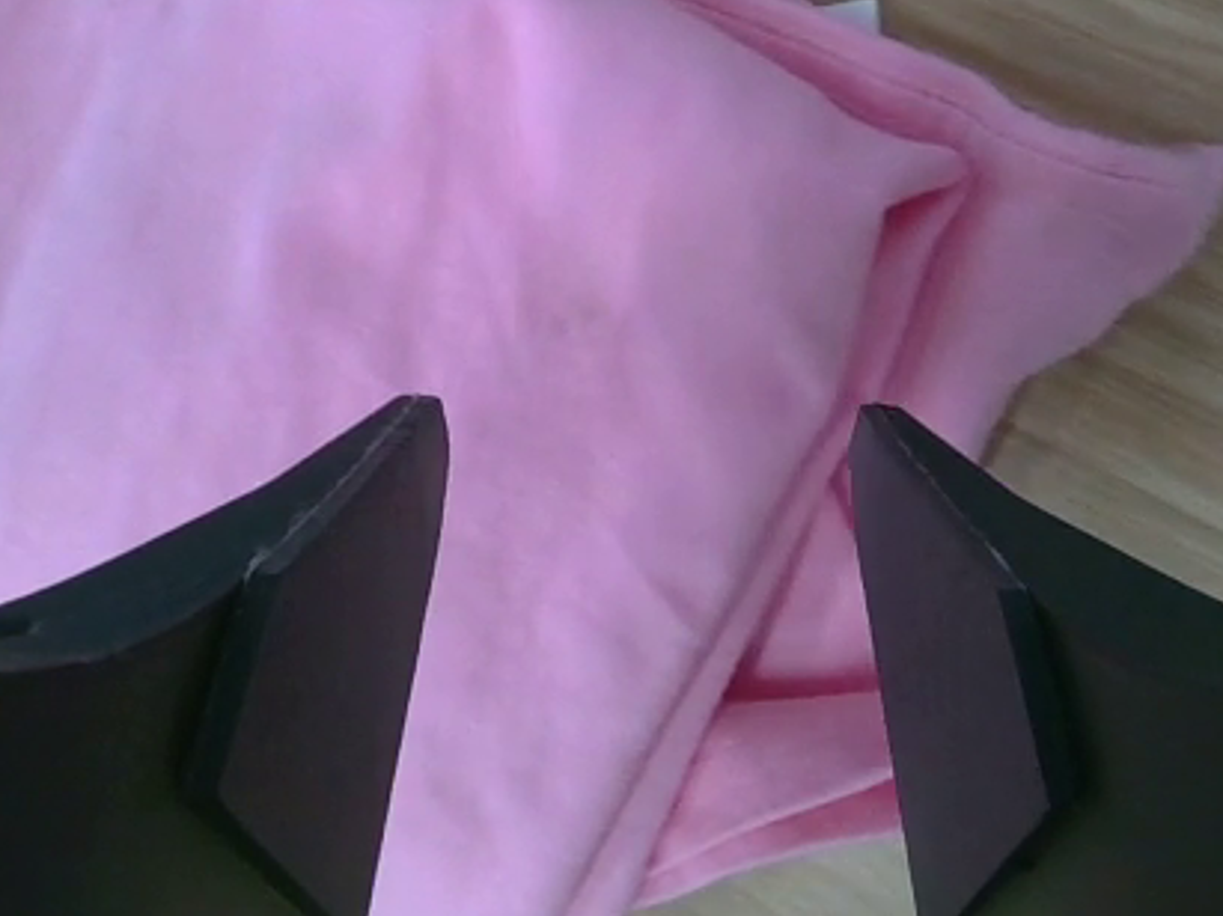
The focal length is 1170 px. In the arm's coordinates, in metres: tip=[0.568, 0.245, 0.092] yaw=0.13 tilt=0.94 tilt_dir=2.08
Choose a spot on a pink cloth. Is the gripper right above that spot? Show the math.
Pink cloth: pixel (322, 111)
Where the gripper would land: (738, 403)
Offset right in the picture ≈ -0.076 m
Offset up in the picture ≈ 0.047 m
Picture right, in the arm's axes = (cos(yaw), sin(yaw)) = (cos(0.13), sin(0.13)) = (0.992, 0.130)
Picture up, in the arm's axes = (-sin(yaw), cos(yaw)) = (-0.130, 0.992)
Move = offset right × picture right + offset up × picture up = -0.076 × (0.992, 0.130) + 0.047 × (-0.130, 0.992) = (-0.082, 0.037) m
New position = tip + move = (0.568, 0.245) + (-0.082, 0.037) = (0.486, 0.282) m
Distance to move = √((-0.082)² + 0.037²) = 0.090 m
Lined up (within 0.02 m)? 0.090 ≥ 0.02, so no
